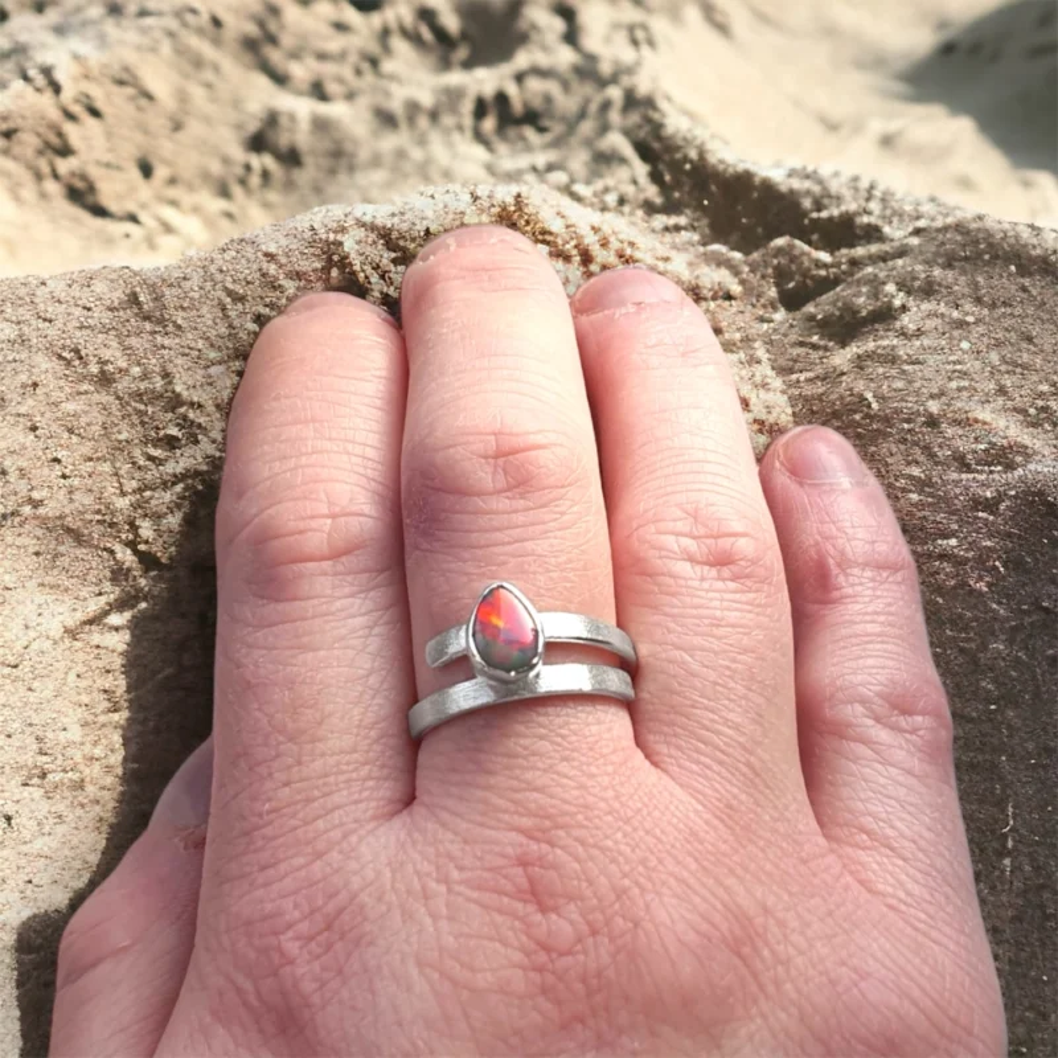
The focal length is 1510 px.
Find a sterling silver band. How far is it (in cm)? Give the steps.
Location: (519, 691)
Edge pixels: (407, 714), (624, 672)
Apparent size = √((624 - 407)² + (714 - 672)²) = 221 px
Real size ≈ 2.1 cm
Distance = focal length × real size / apparent size = 1510 × 2.1 / 221 = 14.3 cm
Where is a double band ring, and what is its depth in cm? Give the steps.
Location: (519, 657)
Edge pixels: (431, 665), (630, 642)
Apparent size = √((630 - 431)² + (665 - 642)²) = 200 px
Real size ≈ 1.9 cm
Distance = focal length × real size / apparent size = 1510 × 1.9 / 200 = 14.3 cm
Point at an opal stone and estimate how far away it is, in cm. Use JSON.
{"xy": [505, 631], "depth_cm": 14.2}
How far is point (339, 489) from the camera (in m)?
0.156
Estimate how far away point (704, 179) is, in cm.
19.0
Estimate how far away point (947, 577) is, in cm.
16.8
